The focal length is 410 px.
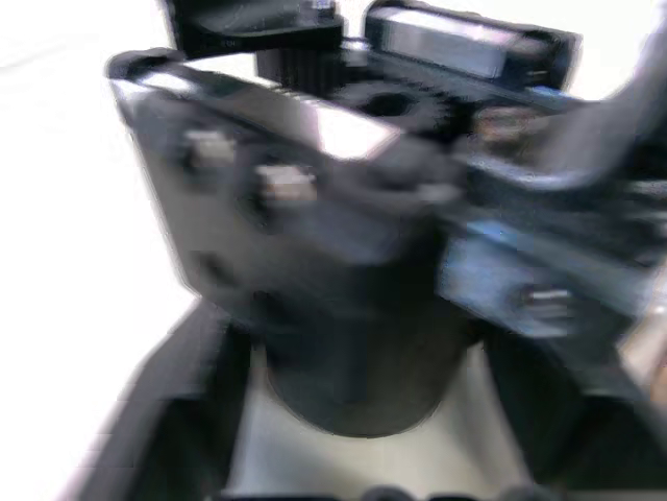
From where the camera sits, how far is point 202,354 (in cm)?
6.3

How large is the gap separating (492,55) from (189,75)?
0.048 metres

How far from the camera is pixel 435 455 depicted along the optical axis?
86 millimetres

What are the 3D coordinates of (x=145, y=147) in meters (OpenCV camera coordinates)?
(-0.030, -0.016, 0.066)

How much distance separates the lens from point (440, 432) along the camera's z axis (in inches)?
3.51

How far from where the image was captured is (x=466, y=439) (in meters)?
0.088

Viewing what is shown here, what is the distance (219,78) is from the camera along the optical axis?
0.213 feet

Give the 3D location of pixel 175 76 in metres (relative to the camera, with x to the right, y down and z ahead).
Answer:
(-0.025, -0.027, 0.064)

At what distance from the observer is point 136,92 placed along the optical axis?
2.43 inches

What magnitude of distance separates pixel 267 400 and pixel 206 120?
6.4 cm

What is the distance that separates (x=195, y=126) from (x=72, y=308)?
0.260 ft

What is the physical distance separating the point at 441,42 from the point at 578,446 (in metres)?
0.069

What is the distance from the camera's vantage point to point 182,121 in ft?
0.198

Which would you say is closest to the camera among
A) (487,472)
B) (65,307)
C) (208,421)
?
(208,421)

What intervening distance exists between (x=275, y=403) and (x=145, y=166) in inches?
2.29

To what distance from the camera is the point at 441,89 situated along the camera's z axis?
0.063 m

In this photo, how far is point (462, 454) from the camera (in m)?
0.086

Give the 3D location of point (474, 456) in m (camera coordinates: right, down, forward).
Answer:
(0.030, 0.044, 0.086)

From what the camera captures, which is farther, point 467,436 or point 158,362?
point 467,436

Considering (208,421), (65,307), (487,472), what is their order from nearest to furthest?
(208,421), (487,472), (65,307)

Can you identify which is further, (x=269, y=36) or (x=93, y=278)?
(x=93, y=278)

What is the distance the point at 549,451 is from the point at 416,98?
59 millimetres

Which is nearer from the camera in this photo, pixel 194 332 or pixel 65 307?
pixel 194 332
